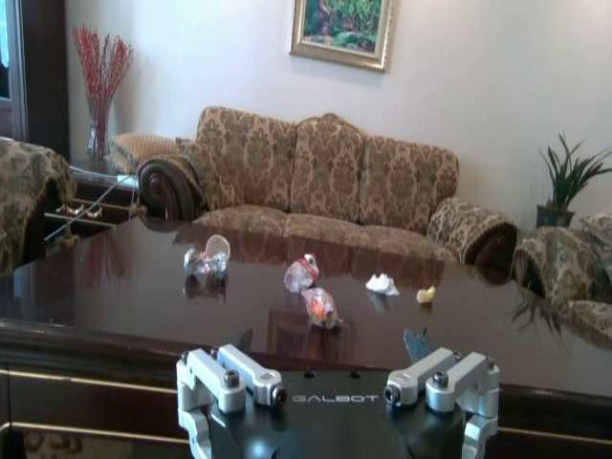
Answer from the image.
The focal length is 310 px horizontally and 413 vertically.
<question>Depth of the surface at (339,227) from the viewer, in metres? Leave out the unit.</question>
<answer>2.13</answer>
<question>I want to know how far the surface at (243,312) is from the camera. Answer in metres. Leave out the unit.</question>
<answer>0.79</answer>
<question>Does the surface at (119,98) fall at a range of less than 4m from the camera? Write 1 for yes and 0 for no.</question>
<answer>1</answer>
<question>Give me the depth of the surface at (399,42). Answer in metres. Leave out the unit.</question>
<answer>2.68</answer>
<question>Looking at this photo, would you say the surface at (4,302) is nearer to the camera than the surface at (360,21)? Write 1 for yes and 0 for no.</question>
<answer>1</answer>
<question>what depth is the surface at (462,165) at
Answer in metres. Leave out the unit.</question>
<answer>2.82</answer>
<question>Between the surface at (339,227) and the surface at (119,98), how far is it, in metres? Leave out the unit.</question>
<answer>2.10</answer>
